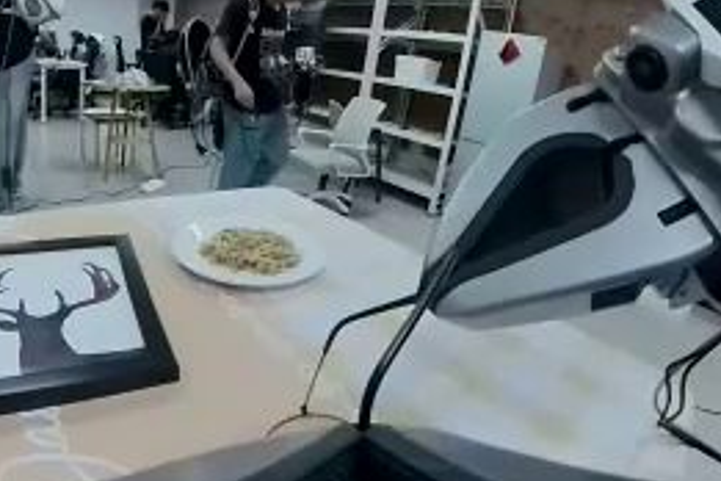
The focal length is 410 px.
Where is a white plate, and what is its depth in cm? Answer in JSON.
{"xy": [194, 230], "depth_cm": 42.5}
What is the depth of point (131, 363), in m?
0.229
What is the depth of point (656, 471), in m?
0.214
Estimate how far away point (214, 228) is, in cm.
44.5
